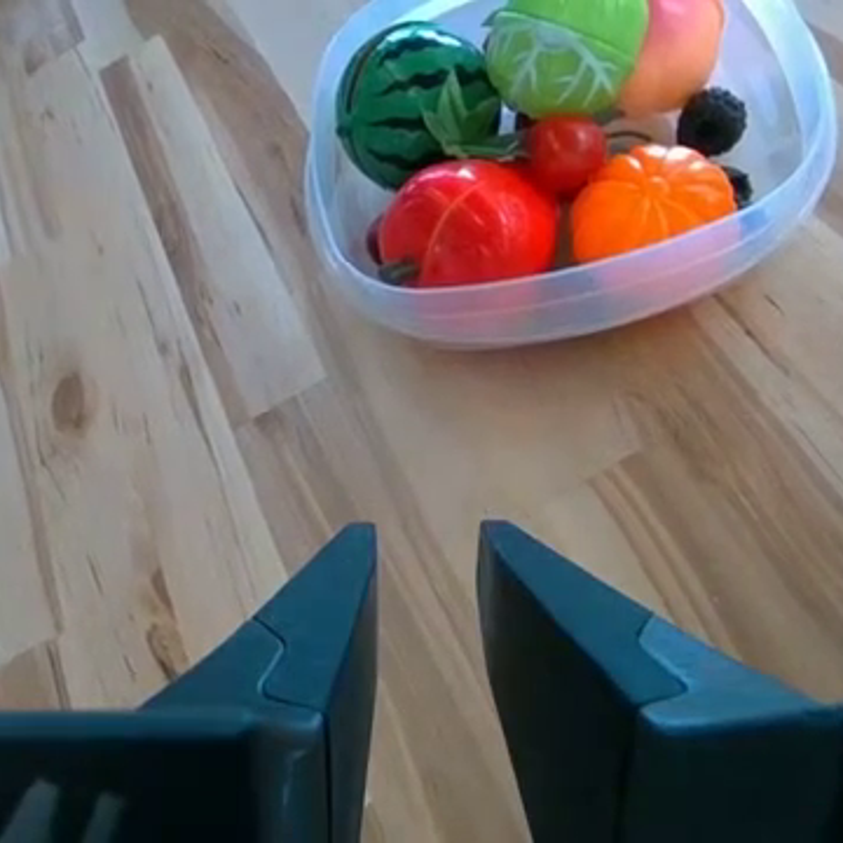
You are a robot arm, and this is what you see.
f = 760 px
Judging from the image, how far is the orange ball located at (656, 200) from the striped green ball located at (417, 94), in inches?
My estimate is 3.7 in.
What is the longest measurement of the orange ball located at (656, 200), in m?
It comes to about 0.052 m.
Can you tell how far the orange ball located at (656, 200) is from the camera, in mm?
Looks like 254 mm.
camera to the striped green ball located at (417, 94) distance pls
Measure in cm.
It's roughly 27.5 cm from the lens.
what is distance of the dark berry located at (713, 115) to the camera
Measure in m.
Looks like 0.276 m.
